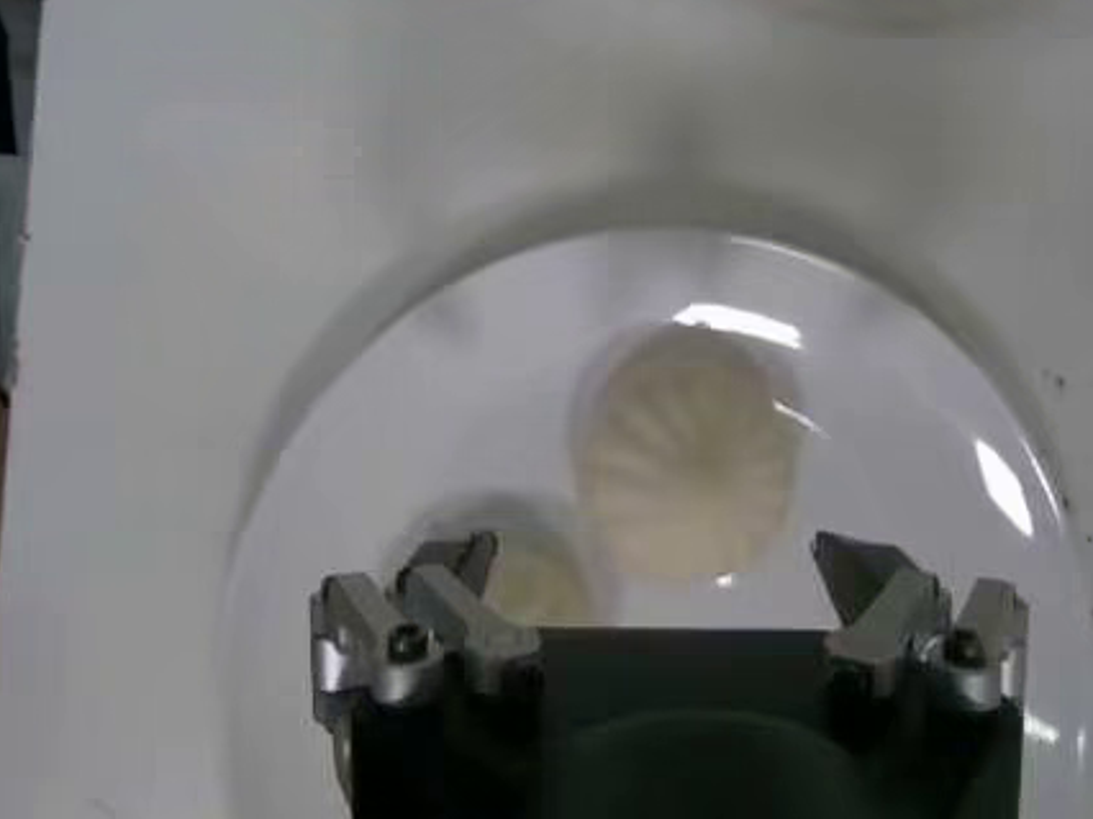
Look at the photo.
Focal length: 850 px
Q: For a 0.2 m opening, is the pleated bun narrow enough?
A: Yes
